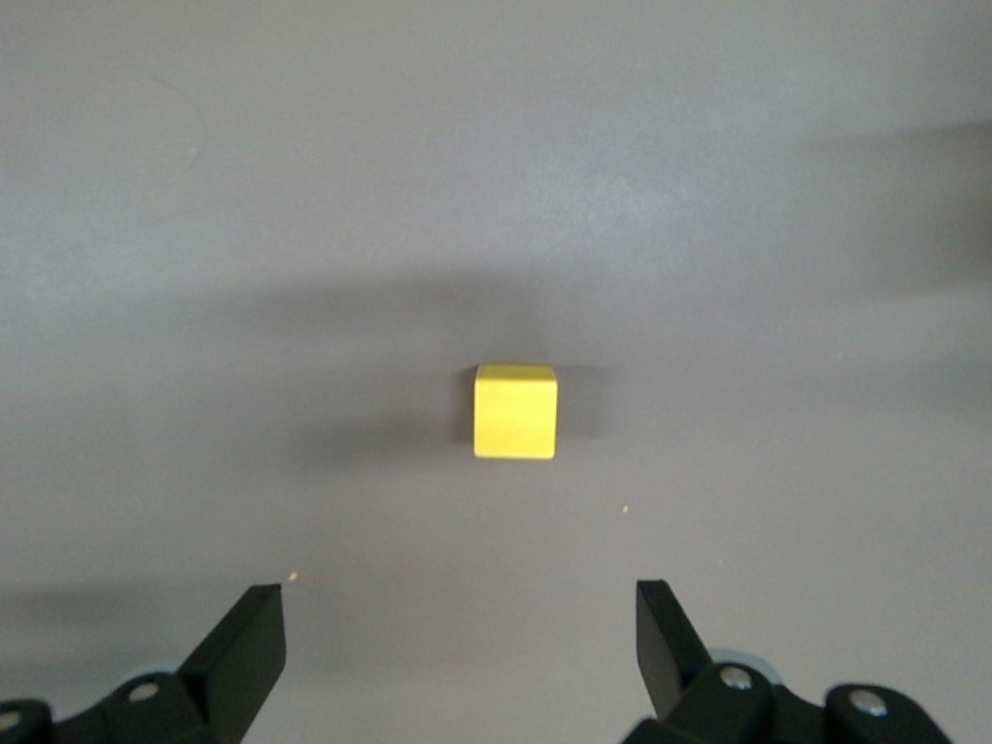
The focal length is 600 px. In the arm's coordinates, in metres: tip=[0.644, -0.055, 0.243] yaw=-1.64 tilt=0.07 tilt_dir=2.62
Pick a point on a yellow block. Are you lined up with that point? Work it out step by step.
Yellow block: at (515, 394)
Going straight down, the gripper lands at: (489, 411)
Error right in the image ~ 0.016 m
Error up in the image ~ 0.010 m
Image right, in the arm's axes = (cos(yaw), sin(yaw)) = (cos(-1.64), sin(-1.64)) = (-0.069, -0.998)
Image up, in the arm's axes = (-sin(yaw), cos(yaw)) = (0.998, -0.069)
Move = error right * image right + error up * image up = 0.016 * (-0.069, -0.998) + 0.010 * (0.998, -0.069) = (0.009, -0.017) m
New position = tip + move = (0.644, -0.055) + (0.009, -0.017) = (0.653, -0.072) m
Distance to move = sqrt(0.009**2 + (-0.017)**2) = 0.019 m
Lined up (within 0.02 m)? 0.019 < 0.02, so yes
